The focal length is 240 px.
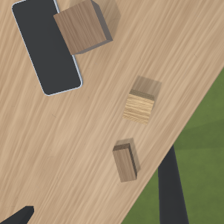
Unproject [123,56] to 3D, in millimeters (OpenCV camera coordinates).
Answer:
(19, -90, 390)

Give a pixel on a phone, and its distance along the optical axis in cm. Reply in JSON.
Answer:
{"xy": [47, 44], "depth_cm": 39.8}

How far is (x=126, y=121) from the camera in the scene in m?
0.419

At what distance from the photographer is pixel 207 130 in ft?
4.101

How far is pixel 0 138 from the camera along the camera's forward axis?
47.0cm

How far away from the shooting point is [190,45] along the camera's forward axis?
368mm

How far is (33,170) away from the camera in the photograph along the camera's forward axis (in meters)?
0.478

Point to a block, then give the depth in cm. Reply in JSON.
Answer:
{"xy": [83, 27], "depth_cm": 33.5}

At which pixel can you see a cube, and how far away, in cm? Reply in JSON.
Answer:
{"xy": [139, 107], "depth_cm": 36.7}

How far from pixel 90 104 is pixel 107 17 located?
0.144 m

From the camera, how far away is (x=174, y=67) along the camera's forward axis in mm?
381

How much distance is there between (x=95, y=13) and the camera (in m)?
0.328

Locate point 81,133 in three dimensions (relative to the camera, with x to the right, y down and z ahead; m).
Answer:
(-0.055, 0.039, 0.440)

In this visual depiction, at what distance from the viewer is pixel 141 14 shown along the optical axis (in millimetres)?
369
